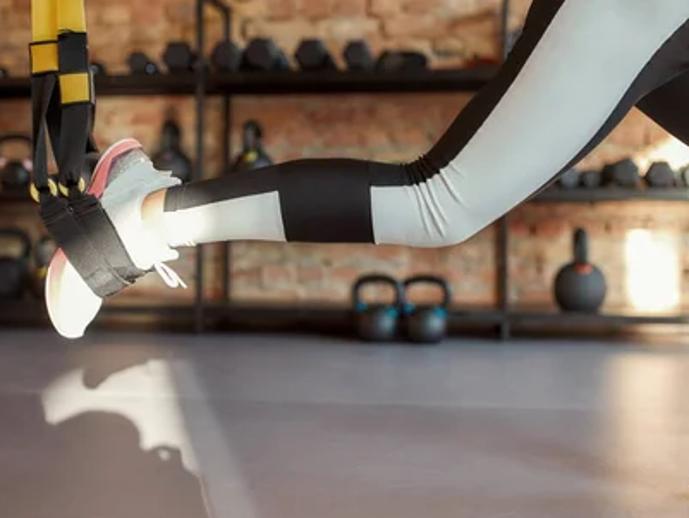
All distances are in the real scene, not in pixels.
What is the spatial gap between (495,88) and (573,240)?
2.89m

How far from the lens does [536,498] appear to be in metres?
1.34

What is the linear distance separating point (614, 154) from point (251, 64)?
177 centimetres

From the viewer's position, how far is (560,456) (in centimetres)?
160

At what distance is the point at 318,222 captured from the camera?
111 centimetres

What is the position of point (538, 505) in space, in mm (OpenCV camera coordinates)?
(303, 383, 1301)

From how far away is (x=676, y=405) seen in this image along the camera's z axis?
7.06ft

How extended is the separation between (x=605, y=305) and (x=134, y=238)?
319 cm

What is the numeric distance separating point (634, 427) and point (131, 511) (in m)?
1.14

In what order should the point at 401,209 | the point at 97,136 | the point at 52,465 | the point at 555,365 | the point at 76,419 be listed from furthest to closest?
1. the point at 97,136
2. the point at 555,365
3. the point at 76,419
4. the point at 52,465
5. the point at 401,209

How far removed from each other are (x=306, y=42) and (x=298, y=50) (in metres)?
0.05

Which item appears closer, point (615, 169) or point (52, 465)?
point (52, 465)

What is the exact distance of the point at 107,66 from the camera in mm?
4203

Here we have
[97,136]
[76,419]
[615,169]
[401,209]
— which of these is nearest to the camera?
[401,209]

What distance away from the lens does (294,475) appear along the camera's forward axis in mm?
1458

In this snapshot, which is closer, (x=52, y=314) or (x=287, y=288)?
(x=52, y=314)

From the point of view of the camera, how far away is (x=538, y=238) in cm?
398

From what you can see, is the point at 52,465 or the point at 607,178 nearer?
the point at 52,465

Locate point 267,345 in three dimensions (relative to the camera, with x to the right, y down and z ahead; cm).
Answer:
(-31, 35, 339)

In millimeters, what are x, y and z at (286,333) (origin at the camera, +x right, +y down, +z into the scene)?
(-269, 340, 3835)

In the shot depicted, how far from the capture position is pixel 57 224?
1170 millimetres

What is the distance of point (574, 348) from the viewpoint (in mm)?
3338

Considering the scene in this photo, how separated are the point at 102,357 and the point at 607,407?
5.78ft
